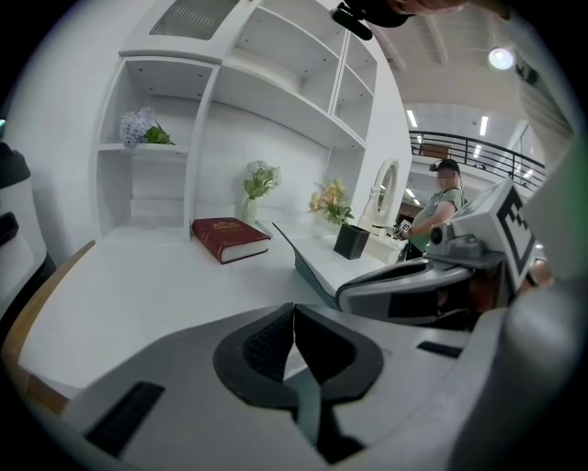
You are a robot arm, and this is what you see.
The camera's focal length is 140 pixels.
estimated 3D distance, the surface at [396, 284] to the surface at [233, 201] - 26 inches.
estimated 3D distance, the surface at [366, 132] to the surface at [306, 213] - 23 inches.
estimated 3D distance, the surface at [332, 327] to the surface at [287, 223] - 28 inches.
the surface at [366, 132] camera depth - 23 inches.
